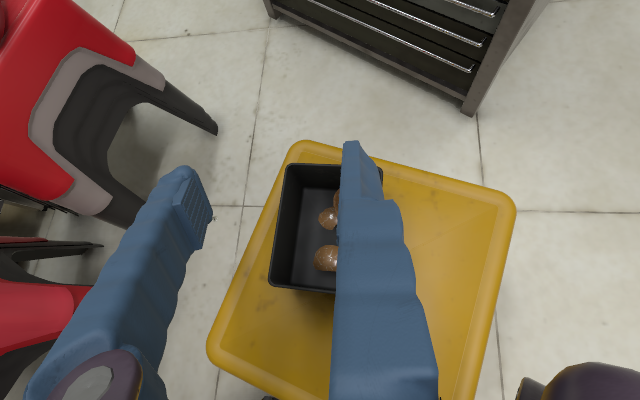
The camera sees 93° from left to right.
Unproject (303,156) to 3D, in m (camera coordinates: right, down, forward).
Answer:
(-0.021, -0.056, 0.396)

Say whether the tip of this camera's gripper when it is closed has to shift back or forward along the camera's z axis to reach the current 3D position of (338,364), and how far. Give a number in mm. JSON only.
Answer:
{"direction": "back", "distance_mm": 128}

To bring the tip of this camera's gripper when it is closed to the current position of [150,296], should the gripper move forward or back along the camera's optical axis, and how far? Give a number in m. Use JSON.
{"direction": "back", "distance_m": 0.076}

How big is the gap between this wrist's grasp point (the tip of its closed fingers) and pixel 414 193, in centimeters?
19.0

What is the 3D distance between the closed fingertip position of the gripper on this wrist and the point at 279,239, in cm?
13.9

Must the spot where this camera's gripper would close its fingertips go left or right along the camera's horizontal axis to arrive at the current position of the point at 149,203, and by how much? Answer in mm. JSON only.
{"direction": "left", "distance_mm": 103}

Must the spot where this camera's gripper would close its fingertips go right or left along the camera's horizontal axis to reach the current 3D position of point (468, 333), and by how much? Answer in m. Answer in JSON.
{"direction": "right", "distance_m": 0.133}

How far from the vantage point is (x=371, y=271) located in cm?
8.6

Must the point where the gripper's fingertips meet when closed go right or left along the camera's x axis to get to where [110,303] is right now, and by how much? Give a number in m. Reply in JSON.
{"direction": "left", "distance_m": 0.082}

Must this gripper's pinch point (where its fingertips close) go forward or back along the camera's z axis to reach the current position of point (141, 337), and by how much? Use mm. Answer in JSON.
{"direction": "back", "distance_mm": 89}

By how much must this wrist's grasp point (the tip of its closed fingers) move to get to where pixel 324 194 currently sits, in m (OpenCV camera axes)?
(-0.010, 0.013, 0.180)

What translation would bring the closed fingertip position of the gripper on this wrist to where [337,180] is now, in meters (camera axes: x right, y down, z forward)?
(0.004, -0.002, 0.153)

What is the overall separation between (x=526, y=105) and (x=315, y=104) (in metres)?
0.45

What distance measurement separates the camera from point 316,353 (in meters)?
0.32

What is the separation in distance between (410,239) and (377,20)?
0.49 m

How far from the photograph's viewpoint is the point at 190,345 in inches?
24.05

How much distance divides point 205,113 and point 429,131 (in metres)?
0.50

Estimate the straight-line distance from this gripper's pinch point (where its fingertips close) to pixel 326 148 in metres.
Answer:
0.21

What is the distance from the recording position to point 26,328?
0.40 meters

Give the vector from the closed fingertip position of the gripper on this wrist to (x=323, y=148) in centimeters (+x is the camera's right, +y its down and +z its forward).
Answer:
(-1.1, -4.6, 20.3)
